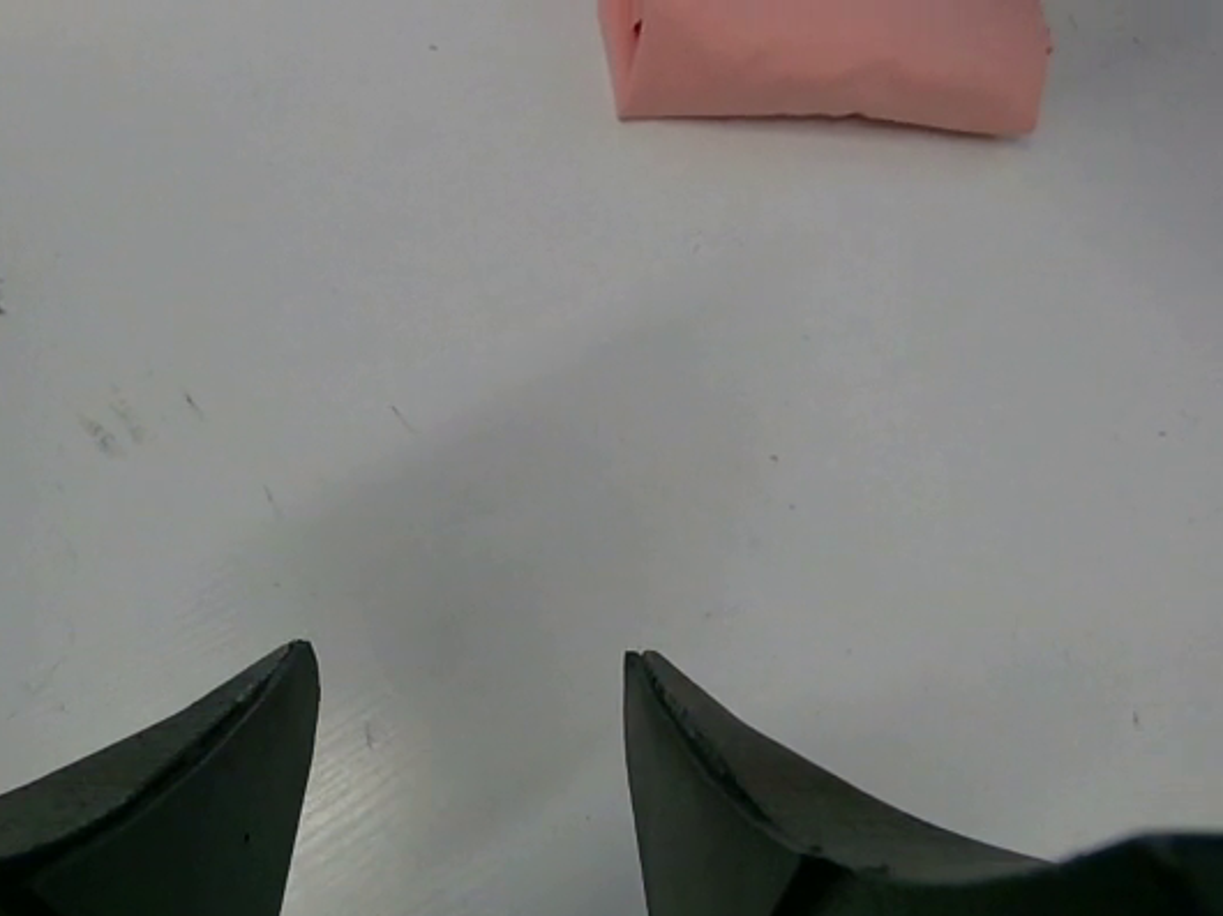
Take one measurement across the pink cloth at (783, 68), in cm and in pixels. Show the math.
Physical size ≈ 21.1 cm
Endpoints: (610, 68), (1046, 68)
Size in the image = 1046 − 610 = 436 px
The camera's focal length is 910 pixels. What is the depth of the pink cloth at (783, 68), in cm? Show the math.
Distance = focal length × physical size / size in the image = 910 × 21.1 / 436 = 44.0 cm
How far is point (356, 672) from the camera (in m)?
0.35
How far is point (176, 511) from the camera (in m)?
0.36
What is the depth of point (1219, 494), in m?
0.40
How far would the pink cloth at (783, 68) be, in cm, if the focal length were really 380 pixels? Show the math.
Distance = focal length × physical size / size in the image = 380 × 21.1 / 436 = 18.4 cm
